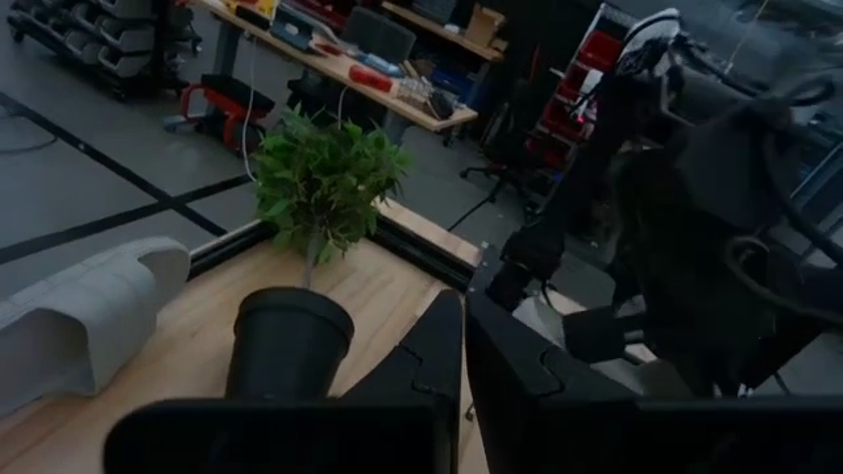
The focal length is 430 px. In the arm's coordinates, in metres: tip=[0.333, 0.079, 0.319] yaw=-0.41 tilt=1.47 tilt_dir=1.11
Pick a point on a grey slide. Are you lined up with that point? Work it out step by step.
Grey slide: pixel (77, 321)
Going straight down, the gripper lands: below the picture
Offset right in the picture ≈ -0.210 m
Offset up in the picture ≈ 0.189 m
Picture right, in the arm's axes = (cos(yaw), sin(yaw)) = (cos(-0.41), sin(-0.41)) = (0.917, -0.399)
Picture up, in the arm's axes = (-sin(yaw), cos(yaw)) = (0.399, 0.917)
Move = offset right × picture right + offset up × picture up = -0.210 × (0.917, -0.399) + 0.189 × (0.399, 0.917) = (-0.117, 0.257) m
Goal = tip + move = (0.333, 0.079) + (-0.117, 0.257) = (0.216, 0.336) m
Length of the move = √((-0.117)² + 0.257²) = 0.282 m
Lined up (within 0.02 m)? 0.282 ≥ 0.02, so no
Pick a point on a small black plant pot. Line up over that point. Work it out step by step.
Small black plant pot: pixel (294, 327)
Going straight down, the gripper lands: below the picture
Offset right in the picture ≈ -0.045 m
Offset up in the picture ≈ 0.222 m
Picture right, in the arm's axes = (cos(yaw), sin(yaw)) = (cos(-0.41), sin(-0.41)) = (0.917, -0.399)
Picture up, in the arm's axes = (-sin(yaw), cos(yaw)) = (0.399, 0.917)
Move = offset right × picture right + offset up × picture up = -0.045 × (0.917, -0.399) + 0.222 × (0.399, 0.917) = (0.047, 0.222) m
Goal = tip + move = (0.333, 0.079) + (0.047, 0.222) = (0.380, 0.301) m
Length of the move = √(0.047² + 0.222²) = 0.227 m
Lined up before moving (within 0.02 m)? 0.227 ≥ 0.02, so no
